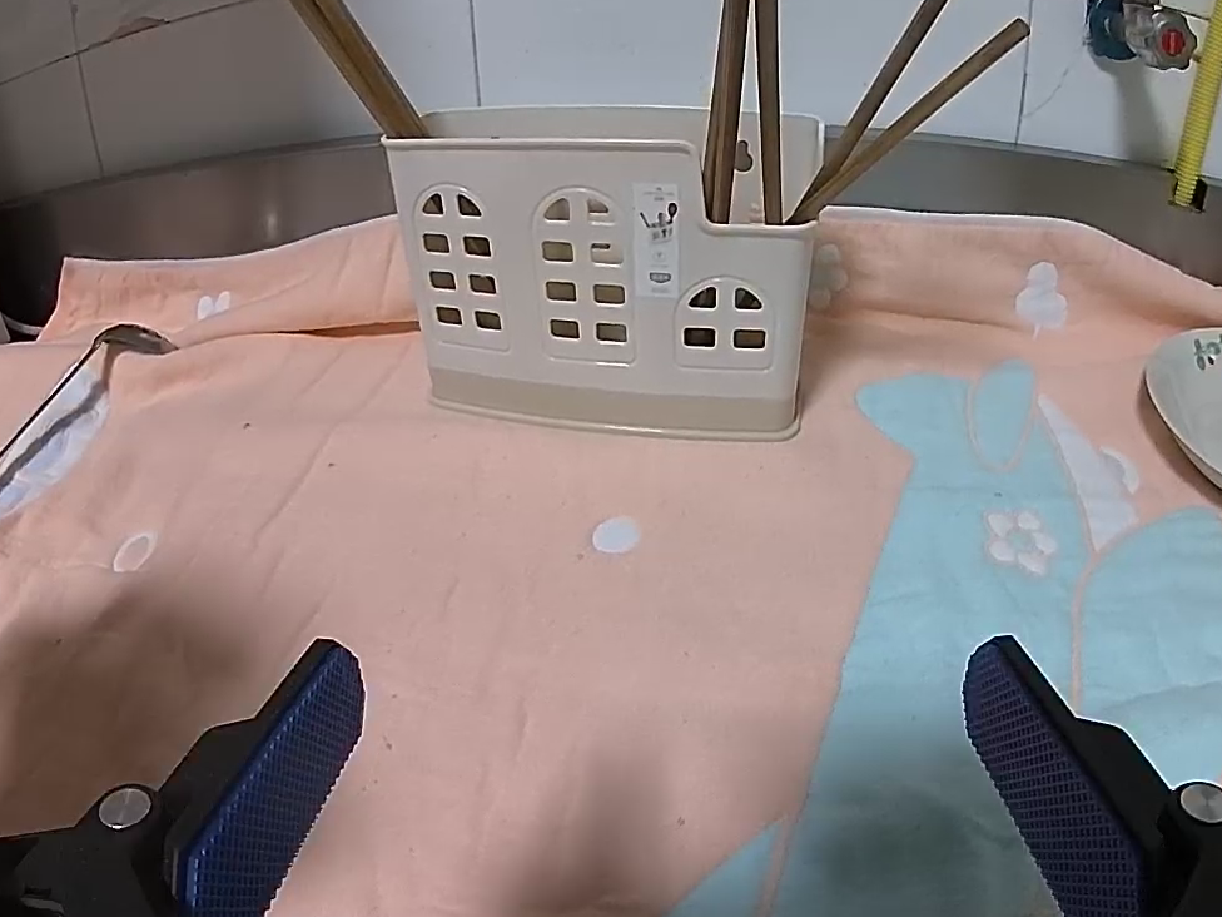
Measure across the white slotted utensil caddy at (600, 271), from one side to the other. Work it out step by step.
Real size ≈ 15.5 cm
Edge pixels: (600, 107), (600, 427)
Size in the image = 427 - 107 = 320 px
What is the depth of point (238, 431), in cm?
37.2
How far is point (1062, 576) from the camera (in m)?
0.28
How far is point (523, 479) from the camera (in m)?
0.34
